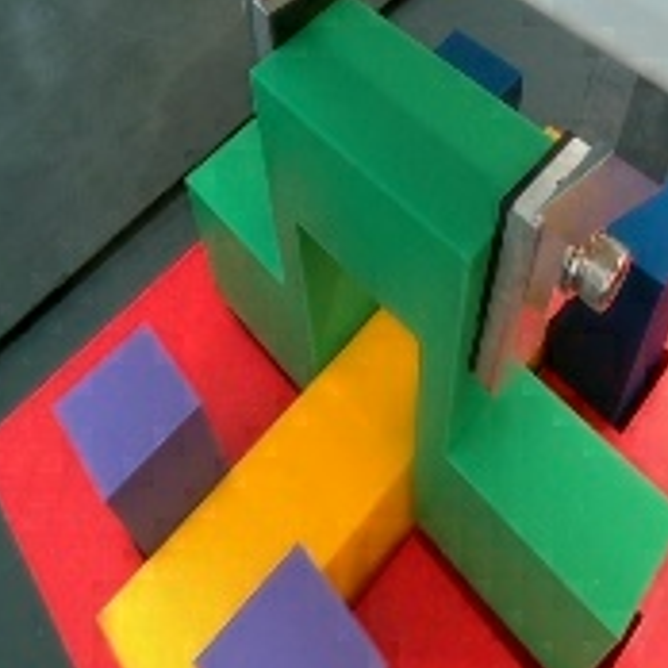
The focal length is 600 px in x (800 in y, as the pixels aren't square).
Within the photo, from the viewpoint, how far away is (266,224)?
199 millimetres

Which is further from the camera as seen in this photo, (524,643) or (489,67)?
(489,67)

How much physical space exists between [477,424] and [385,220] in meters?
0.058

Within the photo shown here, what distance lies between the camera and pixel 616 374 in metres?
0.185

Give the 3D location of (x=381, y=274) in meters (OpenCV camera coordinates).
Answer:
(0.011, -0.010, 0.138)

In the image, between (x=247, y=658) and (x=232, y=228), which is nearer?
(x=247, y=658)

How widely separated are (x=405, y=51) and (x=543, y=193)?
4.9 cm

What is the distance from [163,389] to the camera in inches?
6.39

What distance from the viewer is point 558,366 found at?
0.208 m

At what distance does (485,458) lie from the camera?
6.14 inches

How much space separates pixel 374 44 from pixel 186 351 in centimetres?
12.9

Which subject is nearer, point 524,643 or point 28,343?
point 524,643

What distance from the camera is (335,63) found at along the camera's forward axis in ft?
0.461

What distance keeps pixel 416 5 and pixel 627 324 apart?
300 mm

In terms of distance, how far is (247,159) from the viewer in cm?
21.5

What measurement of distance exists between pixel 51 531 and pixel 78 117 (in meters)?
0.194

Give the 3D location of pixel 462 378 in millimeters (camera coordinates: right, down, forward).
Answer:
(30, 8, 139)

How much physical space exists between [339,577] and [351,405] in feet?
0.127

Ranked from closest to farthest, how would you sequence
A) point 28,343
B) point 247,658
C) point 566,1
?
point 566,1 < point 247,658 < point 28,343

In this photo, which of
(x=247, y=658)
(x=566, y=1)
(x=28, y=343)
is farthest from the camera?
(x=28, y=343)

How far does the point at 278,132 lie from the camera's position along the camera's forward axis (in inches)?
5.67

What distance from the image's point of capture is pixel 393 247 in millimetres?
128

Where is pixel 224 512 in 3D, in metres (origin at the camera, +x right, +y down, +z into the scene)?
(-0.031, 0.038, 0.172)
